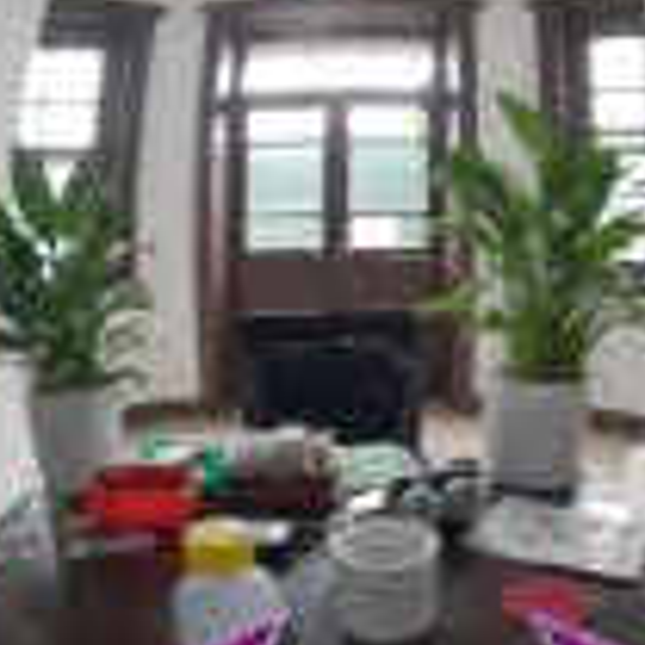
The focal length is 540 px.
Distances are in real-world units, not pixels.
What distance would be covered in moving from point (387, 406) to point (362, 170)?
9.427ft

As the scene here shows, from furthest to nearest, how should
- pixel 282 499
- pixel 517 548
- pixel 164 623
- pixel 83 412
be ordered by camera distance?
pixel 83 412
pixel 282 499
pixel 517 548
pixel 164 623

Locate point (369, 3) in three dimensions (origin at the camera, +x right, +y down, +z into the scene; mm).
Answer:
(218, -2172, 3179)

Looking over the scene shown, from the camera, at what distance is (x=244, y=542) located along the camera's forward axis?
28.6cm

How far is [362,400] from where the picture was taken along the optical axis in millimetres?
1149

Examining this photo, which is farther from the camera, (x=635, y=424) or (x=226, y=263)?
(x=226, y=263)

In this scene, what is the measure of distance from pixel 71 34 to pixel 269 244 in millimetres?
2267

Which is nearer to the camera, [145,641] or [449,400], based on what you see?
[145,641]

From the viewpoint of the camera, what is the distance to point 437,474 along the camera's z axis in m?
0.623

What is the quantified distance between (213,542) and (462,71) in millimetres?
3630

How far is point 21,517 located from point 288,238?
128.77 inches

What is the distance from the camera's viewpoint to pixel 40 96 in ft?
10.075

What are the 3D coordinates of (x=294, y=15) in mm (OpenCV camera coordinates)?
(-273, -2164, 3353)

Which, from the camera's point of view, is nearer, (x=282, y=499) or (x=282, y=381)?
(x=282, y=499)

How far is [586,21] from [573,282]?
3433 millimetres

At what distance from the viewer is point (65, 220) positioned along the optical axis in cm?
70.4

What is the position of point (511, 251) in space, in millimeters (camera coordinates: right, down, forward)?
(256, -104, 714)

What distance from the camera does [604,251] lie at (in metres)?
0.631

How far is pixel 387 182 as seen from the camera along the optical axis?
3.715 meters

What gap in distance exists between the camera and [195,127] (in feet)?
11.281

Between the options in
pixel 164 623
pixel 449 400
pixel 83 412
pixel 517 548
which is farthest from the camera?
pixel 449 400

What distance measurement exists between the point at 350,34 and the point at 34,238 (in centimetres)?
352.8

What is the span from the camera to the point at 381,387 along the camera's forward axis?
3.746 feet
